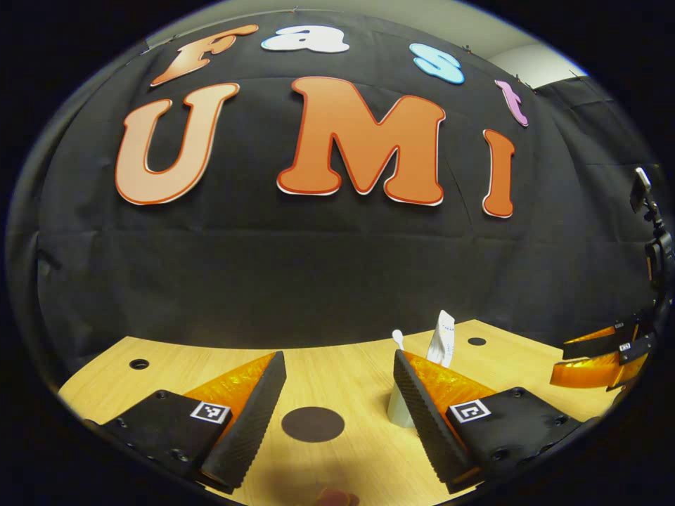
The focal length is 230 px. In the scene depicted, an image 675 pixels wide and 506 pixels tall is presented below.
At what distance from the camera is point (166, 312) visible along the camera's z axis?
0.41m

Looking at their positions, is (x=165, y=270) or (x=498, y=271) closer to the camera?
(x=165, y=270)

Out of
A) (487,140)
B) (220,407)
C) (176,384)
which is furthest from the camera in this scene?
(487,140)

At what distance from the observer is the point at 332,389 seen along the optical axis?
38.9 cm

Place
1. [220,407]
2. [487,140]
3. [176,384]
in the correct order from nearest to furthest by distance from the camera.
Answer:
[220,407] → [176,384] → [487,140]

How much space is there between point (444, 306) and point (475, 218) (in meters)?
0.30

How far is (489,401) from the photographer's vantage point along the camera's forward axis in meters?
0.06

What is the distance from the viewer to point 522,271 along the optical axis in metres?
0.66

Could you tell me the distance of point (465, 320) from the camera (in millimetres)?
645

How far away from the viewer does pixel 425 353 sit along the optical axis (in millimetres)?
508

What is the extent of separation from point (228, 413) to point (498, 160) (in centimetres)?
84.1

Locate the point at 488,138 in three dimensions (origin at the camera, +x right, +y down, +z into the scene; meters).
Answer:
(0.473, -0.416, 0.500)

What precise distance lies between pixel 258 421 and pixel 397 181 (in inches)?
20.21

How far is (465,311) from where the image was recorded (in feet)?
2.08

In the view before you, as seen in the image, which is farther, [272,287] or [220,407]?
[272,287]

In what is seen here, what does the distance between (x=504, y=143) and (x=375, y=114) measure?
0.50 metres

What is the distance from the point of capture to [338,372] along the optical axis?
456 mm

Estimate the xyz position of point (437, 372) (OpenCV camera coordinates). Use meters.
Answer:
(0.057, 0.077, 0.102)

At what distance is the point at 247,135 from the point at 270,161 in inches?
3.34

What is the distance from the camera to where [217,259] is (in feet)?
1.38

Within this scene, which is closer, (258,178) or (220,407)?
(220,407)

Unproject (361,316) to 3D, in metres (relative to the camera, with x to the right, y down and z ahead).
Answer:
(0.061, 0.183, 0.546)

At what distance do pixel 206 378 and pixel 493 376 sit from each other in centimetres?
67.5
